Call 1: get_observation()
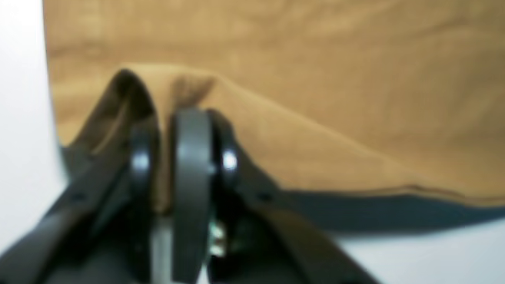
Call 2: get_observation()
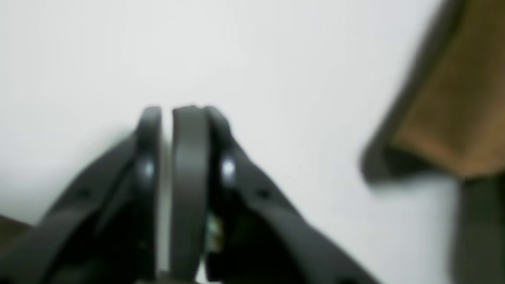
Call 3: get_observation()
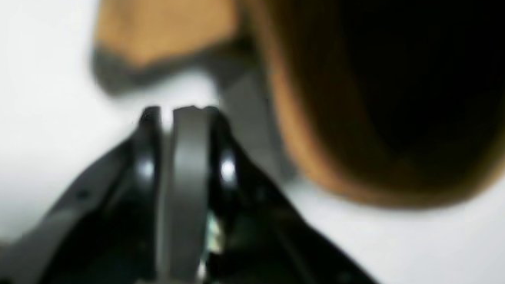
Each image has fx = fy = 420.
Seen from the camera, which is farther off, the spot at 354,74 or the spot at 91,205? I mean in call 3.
The spot at 354,74
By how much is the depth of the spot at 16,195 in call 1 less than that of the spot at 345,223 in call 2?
0.023 metres
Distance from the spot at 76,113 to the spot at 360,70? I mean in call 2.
0.099 metres
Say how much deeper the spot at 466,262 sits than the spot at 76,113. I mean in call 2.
0.045 metres
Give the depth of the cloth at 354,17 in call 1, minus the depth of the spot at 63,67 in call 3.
0.085 metres
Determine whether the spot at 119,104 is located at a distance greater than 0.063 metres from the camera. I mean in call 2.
Yes
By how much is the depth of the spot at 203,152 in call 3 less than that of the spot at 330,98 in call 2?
0.057 metres
